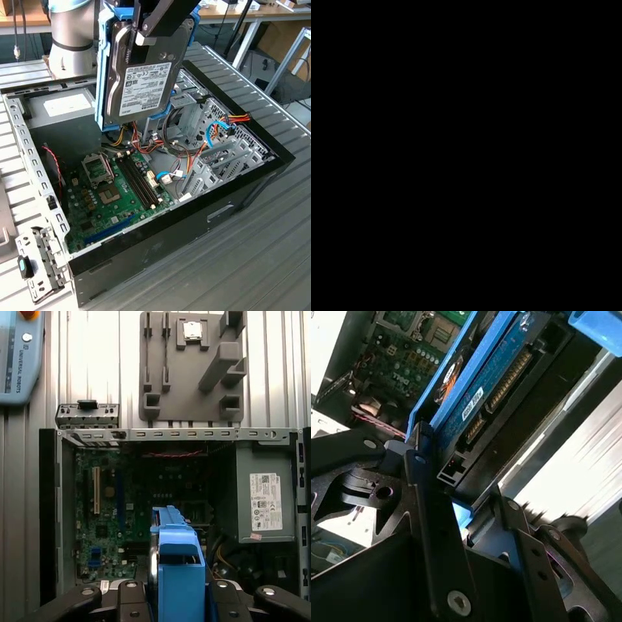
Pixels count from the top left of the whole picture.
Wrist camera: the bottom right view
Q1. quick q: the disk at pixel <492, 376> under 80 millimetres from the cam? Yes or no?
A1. No

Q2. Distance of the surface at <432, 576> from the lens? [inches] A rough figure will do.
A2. 3 inches

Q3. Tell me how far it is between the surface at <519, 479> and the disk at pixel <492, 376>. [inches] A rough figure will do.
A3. 10 inches

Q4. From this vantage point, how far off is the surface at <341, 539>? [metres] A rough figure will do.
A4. 1.71 metres

